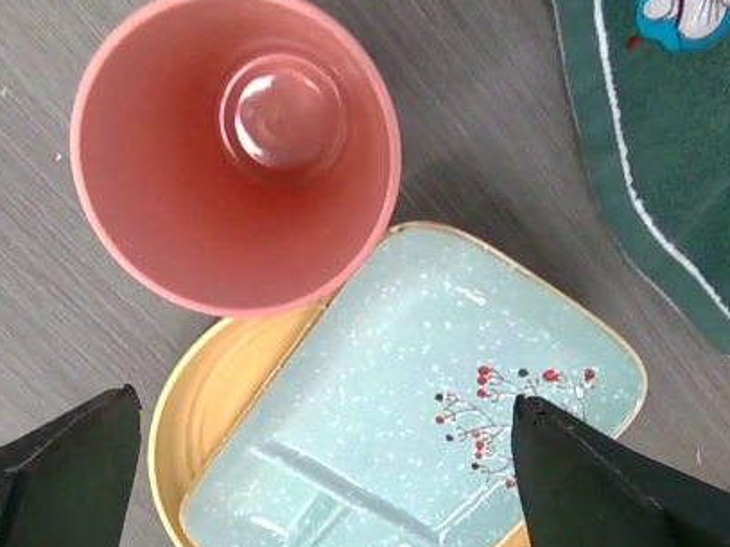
Looking at this frame, how far are the fingertips from the pink cup? Use a full sentence.

Distance from the claw tips to the pink cup is estimated at 18.8 centimeters.

Tell me how far the end effector's fingertips are from the green striped cloth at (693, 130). Use a full sentence.

The straight-line distance between the gripper tips and the green striped cloth is 19.3 centimeters.

How far forward along the tool axis does the pale green tray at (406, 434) sit relative to the gripper's fingertips? Use a full sentence.

The gripper's remaining advance to be level with the pale green tray is 8.7 centimeters.

From the tips of the fingers, how far is it to the tan plate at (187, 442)? Use a full sentence.

From the end effector fingertips to the tan plate it is 21.2 centimeters.

